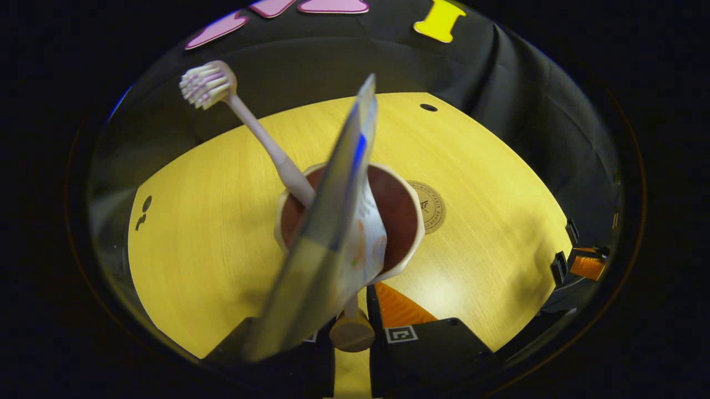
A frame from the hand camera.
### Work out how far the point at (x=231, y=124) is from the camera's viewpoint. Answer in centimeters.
31.7 centimeters.

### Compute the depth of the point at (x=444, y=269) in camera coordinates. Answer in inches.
7.4 inches.

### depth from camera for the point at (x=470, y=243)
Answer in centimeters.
20.7 centimeters.

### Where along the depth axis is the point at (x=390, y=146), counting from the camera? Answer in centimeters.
30.7 centimeters.

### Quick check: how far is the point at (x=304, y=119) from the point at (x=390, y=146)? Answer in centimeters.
20.9 centimeters.

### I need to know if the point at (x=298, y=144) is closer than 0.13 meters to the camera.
No.

